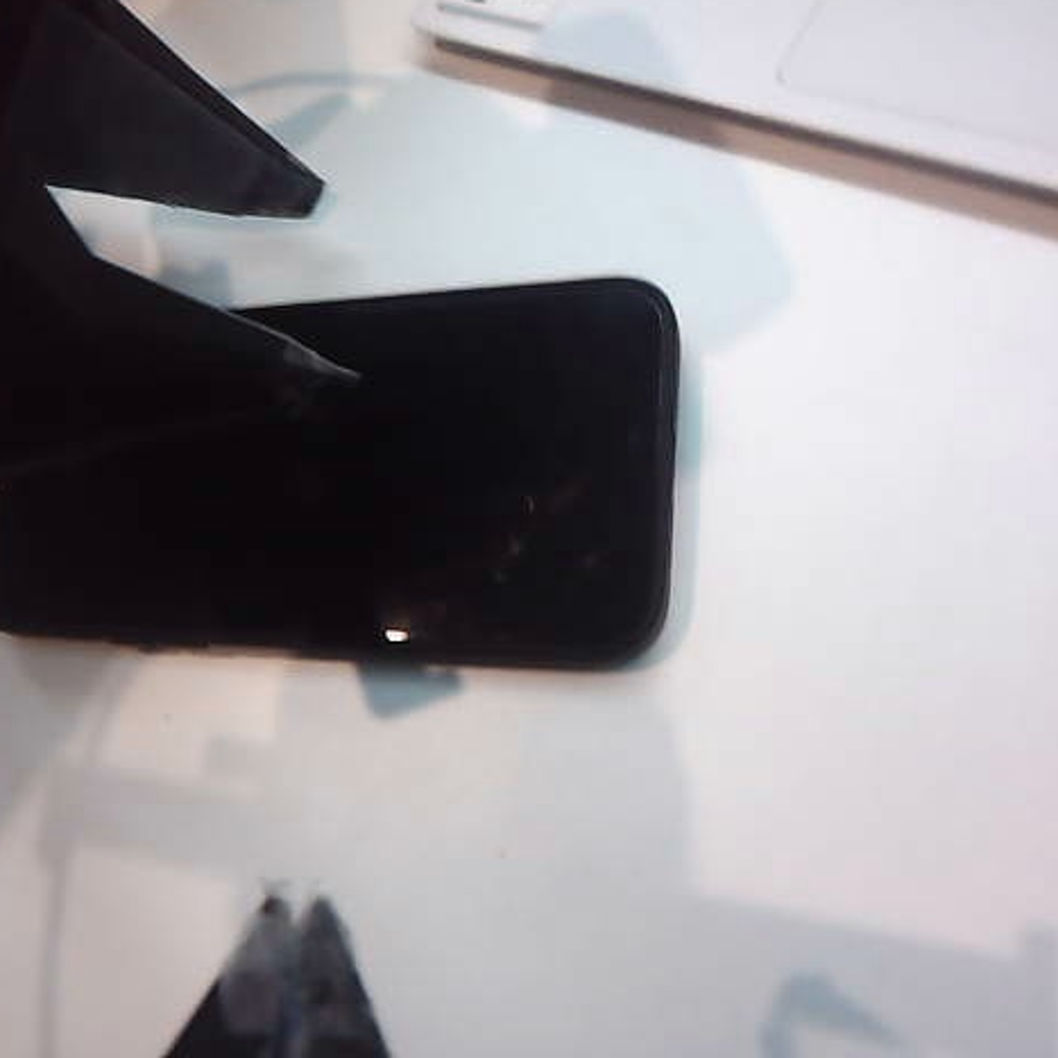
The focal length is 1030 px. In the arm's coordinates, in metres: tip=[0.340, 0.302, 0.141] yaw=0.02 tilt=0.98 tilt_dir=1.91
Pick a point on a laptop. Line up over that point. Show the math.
Laptop: at (966, 71)
Where the gripper would land: (583, 910)
Gap right in the picture ≈ 0.083 m
Gap up in the picture ≈ 0.151 m
Picture right, in the arm's axes = (cos(yaw), sin(yaw)) = (cos(0.02), sin(0.02)) = (1.000, 0.020)
Picture up, in the arm's axes = (-sin(yaw), cos(yaw)) = (-0.020, 1.000)
Move = gap right * picture right + gap up * picture up = 0.083 * (1.000, 0.020) + 0.151 * (-0.020, 1.000) = (0.080, 0.153) m
Goal = tip + move = (0.340, 0.302) + (0.080, 0.153) = (0.420, 0.455) m
Distance to move = sqrt(0.080^2 + 0.153^2) = 0.173 m
Lined up already (within 0.02 m)? 0.173 >= 0.02, so no
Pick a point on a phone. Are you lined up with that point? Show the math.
Phone: at (467, 508)
Where the gripper would land: (583, 910)
Gap right in the picture ≈ -0.018 m
Gap up in the picture ≈ 0.074 m
Picture right, in the arm's axes = (cos(yaw), sin(yaw)) = (cos(0.02), sin(0.02)) = (1.000, 0.020)
Picture up, in the arm's axes = (-sin(yaw), cos(yaw)) = (-0.020, 1.000)
Move = gap right * picture right + gap up * picture up = -0.018 * (1.000, 0.020) + 0.074 * (-0.020, 1.000) = (-0.019, 0.074) m
Goal = tip + move = (0.340, 0.302) + (-0.019, 0.074) = (0.321, 0.376) m
Distance to move = sqrt((-0.019)^2 + 0.074^2) = 0.076 m
Lined up (within 0.02 m)? 0.076 >= 0.02, so no
